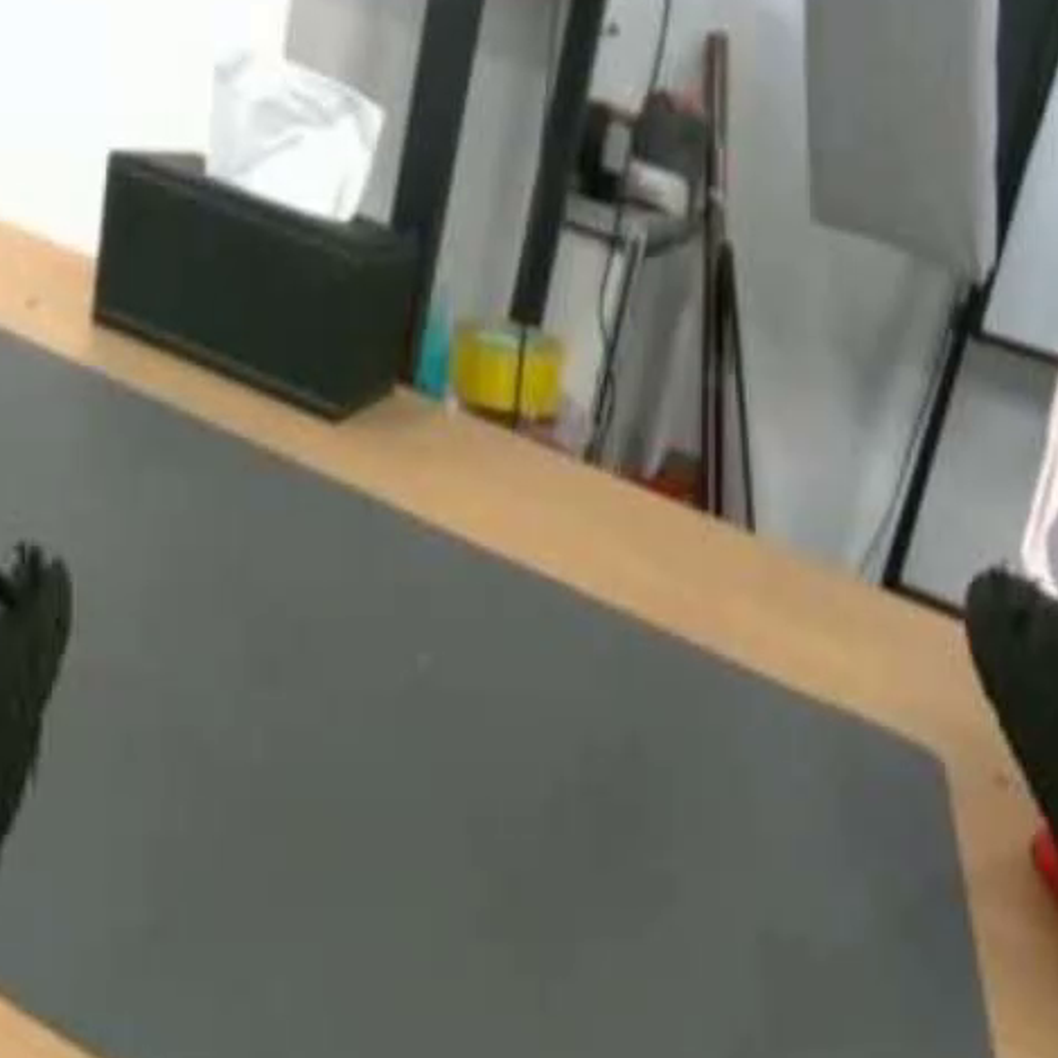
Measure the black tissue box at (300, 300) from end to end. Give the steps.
Actual span: about 23.9 cm
Edges: (102, 226), (410, 342)
Span in the image = sqrt((410 - 102)^2 + (342 - 226)^2) = 329 px
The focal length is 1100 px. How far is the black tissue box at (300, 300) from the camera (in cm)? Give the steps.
Depth = focal length * actual span / span in the image = 1100 * 23.9 / 329 = 79.9 cm
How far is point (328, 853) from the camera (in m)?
0.383
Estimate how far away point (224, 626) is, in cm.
49.4
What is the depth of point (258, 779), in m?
0.406
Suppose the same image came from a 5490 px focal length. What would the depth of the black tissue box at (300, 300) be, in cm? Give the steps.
Depth = focal length * actual span / span in the image = 5490 * 23.9 / 329 = 398.8 cm
